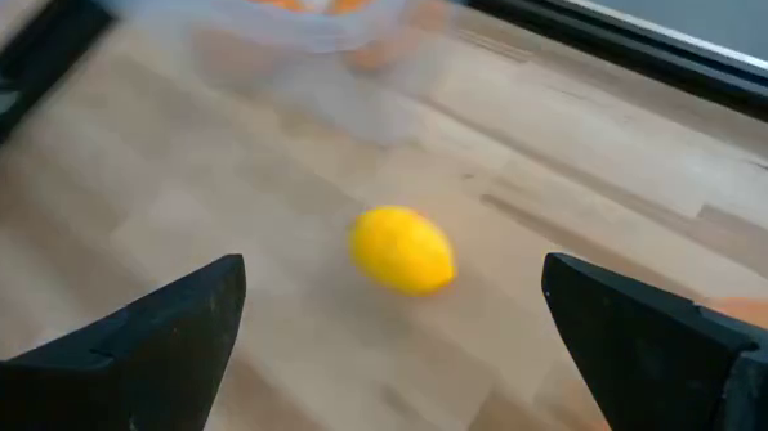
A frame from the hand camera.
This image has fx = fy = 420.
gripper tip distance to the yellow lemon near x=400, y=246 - 0.138 meters
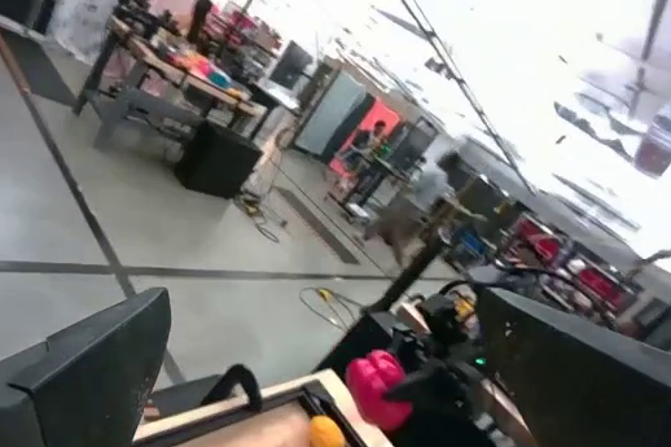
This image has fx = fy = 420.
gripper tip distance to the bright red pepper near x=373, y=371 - 0.424 meters
